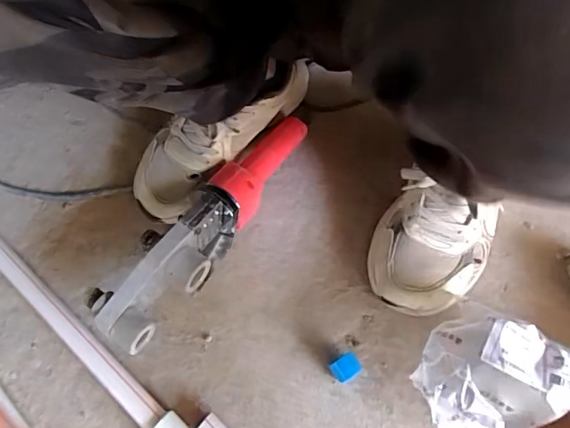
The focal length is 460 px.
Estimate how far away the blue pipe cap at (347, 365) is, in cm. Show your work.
Edge pixels: (332, 377), (357, 356)
Physical size ~ 3.3 cm
Size in the image = sqrt((357 - 332)**2 + (377 - 356)**2) = 33 px
Depth = focal length * physical size / size in the image = 460 * 3.3 / 33 = 46.0 cm
